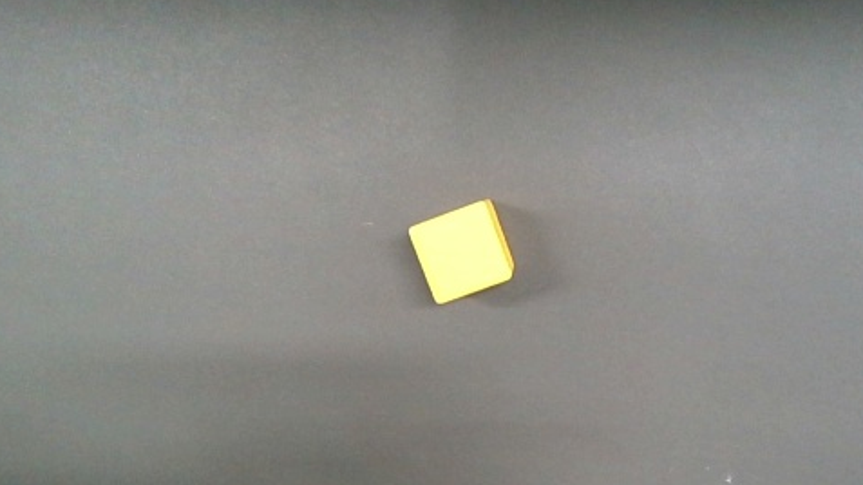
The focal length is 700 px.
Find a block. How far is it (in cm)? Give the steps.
Position in the image: (460, 243)
Opposite edges: (422, 266), (504, 237)
Size in pixels = √((504 - 422)² + (266 - 237)²) = 87 px
True size ≈ 5.3 cm
Depth = focal length × true size / size in pixels = 700 × 5.3 / 87 = 42.6 cm
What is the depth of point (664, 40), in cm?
43.9
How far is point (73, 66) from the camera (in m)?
0.470
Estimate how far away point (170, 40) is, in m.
0.462
